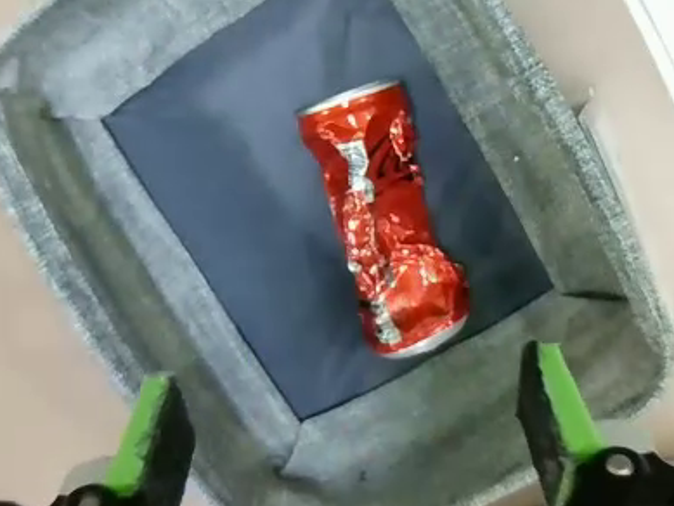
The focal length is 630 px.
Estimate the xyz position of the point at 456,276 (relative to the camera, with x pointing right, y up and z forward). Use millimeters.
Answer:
(54, -11, 283)

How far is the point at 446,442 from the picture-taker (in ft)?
1.04

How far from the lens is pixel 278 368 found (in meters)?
0.34

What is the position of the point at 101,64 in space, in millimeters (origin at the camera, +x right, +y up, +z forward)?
(-119, 94, 293)

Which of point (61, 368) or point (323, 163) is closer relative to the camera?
point (323, 163)

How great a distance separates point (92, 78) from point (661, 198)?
30.3cm

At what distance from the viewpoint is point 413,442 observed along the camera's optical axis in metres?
0.33

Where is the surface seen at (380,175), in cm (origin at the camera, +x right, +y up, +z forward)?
(1.9, 3.4, 27.3)

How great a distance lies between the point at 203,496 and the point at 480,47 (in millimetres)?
245

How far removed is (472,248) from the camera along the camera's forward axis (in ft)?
1.03

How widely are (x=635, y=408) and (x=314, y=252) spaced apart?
0.17m

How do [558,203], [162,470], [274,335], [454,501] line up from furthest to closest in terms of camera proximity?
[274,335]
[558,203]
[454,501]
[162,470]

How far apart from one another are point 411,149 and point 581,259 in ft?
0.34

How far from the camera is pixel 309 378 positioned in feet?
1.12

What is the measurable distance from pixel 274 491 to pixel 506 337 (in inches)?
5.81

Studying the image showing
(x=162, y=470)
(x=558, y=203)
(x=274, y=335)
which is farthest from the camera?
(x=274, y=335)

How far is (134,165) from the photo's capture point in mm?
320

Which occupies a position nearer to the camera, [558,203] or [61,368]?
[558,203]

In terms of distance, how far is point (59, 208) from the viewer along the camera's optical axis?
0.28 m

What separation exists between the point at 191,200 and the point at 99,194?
2.00 inches

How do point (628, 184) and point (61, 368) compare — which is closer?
point (628, 184)

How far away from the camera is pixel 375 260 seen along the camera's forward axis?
27.8cm

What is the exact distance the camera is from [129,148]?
0.32 m
